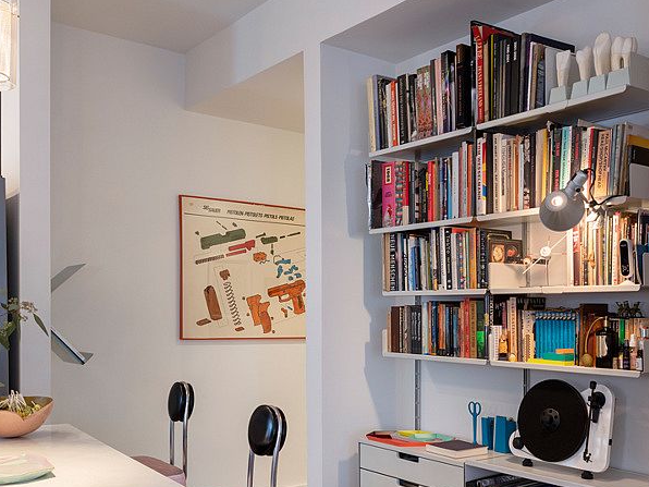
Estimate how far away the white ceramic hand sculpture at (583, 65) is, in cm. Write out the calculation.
Edge pixels: (583, 48), (587, 80)
Real size: about 11.2 cm
Apparent size = sqrt((587 - 583)^2 + (80 - 48)^2) = 32 px
Focal length: about 730 px
Depth = focal length * real size / apparent size = 730 * 11.2 / 32 = 255.5 cm
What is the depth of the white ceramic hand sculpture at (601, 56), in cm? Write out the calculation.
Edge pixels: (603, 32), (601, 75)
Real size: about 14.4 cm
Apparent size = sqrt((603 - 601)^2 + (75 - 32)^2) = 43 px
Depth = focal length * real size / apparent size = 730 * 14.4 / 43 = 244.5 cm
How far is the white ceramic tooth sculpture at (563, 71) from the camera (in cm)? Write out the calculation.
Edge pixels: (564, 51), (564, 86)
Real size: about 12.5 cm
Apparent size = 86 - 51 = 35 px
Depth = focal length * real size / apparent size = 730 * 12.5 / 35 = 260.7 cm
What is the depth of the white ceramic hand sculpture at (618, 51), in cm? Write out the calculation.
Edge pixels: (618, 35), (615, 70)
Real size: about 11.6 cm
Apparent size = sqrt((618 - 615)^2 + (70 - 35)^2) = 35 px
Depth = focal length * real size / apparent size = 730 * 11.6 / 35 = 241.9 cm
